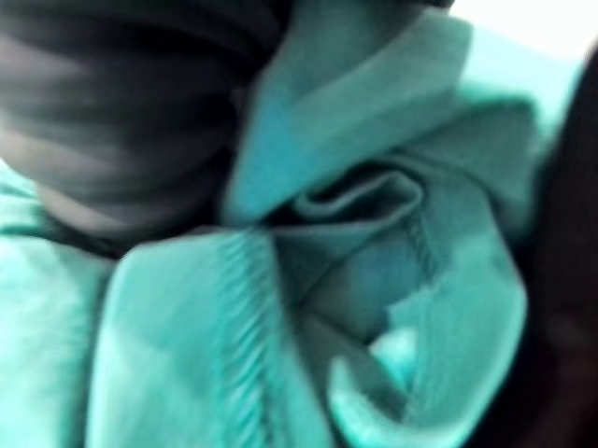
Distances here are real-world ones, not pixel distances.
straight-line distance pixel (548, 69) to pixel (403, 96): 56 millimetres
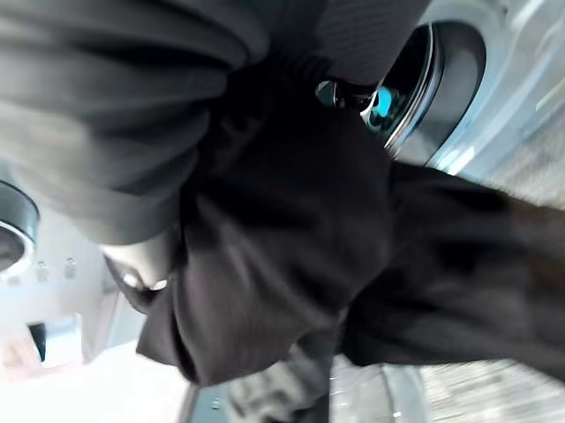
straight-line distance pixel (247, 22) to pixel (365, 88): 50 millimetres
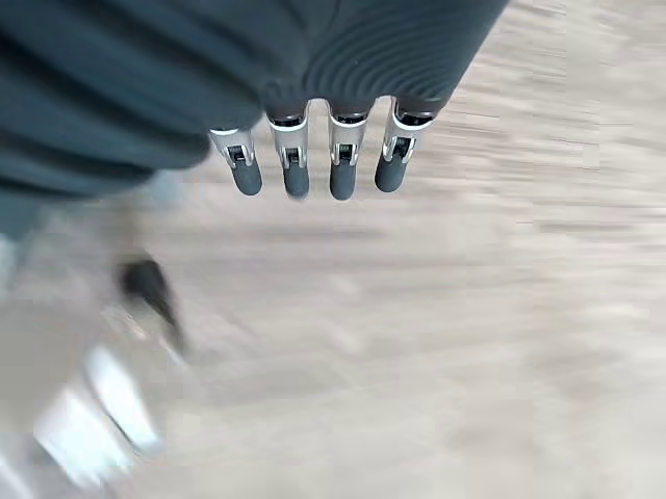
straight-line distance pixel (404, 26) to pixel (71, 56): 63 millimetres
